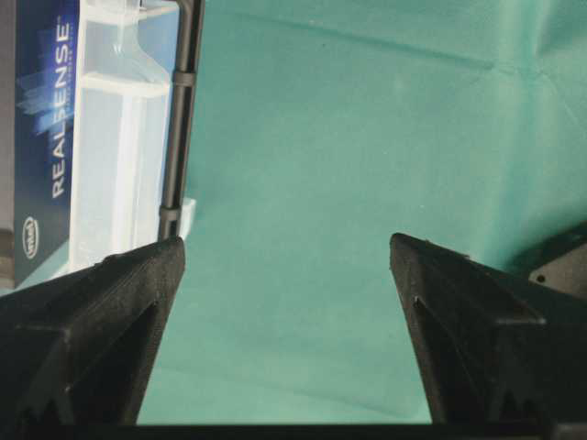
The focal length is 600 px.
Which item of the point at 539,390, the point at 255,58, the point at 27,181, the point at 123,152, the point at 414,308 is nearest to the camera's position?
the point at 539,390

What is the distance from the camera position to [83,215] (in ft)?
0.66

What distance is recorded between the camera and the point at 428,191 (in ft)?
1.21

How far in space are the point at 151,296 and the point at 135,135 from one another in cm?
8.0

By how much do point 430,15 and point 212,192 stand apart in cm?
16.8

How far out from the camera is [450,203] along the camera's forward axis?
0.37 metres

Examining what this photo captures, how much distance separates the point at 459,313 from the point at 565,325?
0.02 metres

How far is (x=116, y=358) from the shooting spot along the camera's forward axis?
0.410ft

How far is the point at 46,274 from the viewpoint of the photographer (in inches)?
12.33

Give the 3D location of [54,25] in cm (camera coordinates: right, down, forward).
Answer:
(-10.4, -8.9, 26.3)

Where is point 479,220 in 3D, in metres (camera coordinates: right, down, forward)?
(0.118, -0.004, 0.373)

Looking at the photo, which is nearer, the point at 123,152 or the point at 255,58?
the point at 123,152

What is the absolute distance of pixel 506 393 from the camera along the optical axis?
0.293ft

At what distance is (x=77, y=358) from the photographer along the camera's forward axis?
0.09 meters

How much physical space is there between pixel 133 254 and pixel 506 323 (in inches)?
3.14

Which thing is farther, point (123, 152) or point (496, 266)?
point (496, 266)

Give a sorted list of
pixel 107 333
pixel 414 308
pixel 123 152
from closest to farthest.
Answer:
pixel 107 333
pixel 414 308
pixel 123 152

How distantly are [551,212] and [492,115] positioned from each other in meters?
0.07

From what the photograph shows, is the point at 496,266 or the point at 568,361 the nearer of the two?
the point at 568,361

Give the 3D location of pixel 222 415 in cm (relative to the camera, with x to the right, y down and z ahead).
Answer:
(-5.1, 14.2, 44.9)

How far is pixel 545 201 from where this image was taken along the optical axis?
365mm

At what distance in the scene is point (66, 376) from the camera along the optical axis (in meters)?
0.09

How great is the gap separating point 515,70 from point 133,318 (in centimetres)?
29.2
